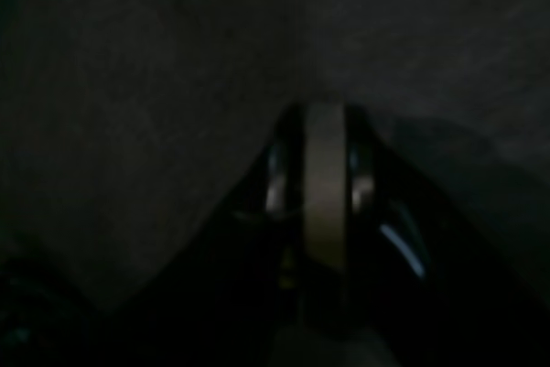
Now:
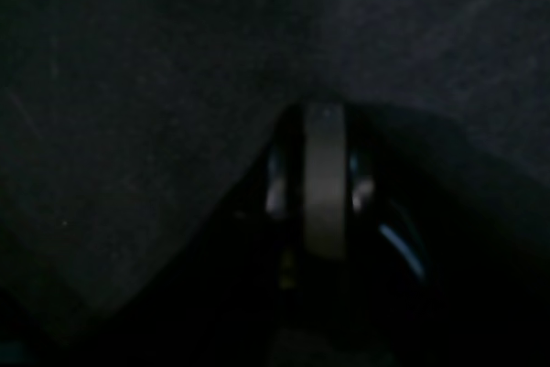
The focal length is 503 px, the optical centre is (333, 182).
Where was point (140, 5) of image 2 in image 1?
[281, 43]
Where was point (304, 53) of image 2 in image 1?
[423, 95]
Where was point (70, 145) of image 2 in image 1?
[192, 154]
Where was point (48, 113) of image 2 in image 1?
[177, 125]
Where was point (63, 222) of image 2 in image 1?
[172, 221]
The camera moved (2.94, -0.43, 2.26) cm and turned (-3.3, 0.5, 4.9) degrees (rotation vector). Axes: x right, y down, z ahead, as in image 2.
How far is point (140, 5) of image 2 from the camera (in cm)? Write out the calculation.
In image 1: (281, 43)
Lens distortion: small
Corrected for the turn = (281, 43) rotated by (3.3, -0.5, -4.9) degrees = (262, 16)
Disparity in x = 262 - 140 = 122 px
Pixels from centre = 262 - 333 = -71 px
Depth = (focal length * move right - pixels from centre * move ahead) / disparity = (503 * 2.94 - (-71) * 2.26) / 122 = (1478.82 - (-160.46)) / 122 = 1639.28 / 122 = 13.4 cm
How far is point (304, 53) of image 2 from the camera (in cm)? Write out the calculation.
In image 1: (423, 95)
Lens distortion: small
Corrected for the turn = (423, 95) rotated by (3.3, -0.5, -4.9) degrees = (410, 58)
Disparity in x = 410 - 304 = 106 px
Pixels from centre = 410 - 333 = 77 px
Depth = (focal length * move right - pixels from centre * move ahead) / disparity = (503 * 2.94 - 77 * 2.26) / 106 = (1478.82 - 174.02) / 106 = 1304.8 / 106 = 12.3 cm
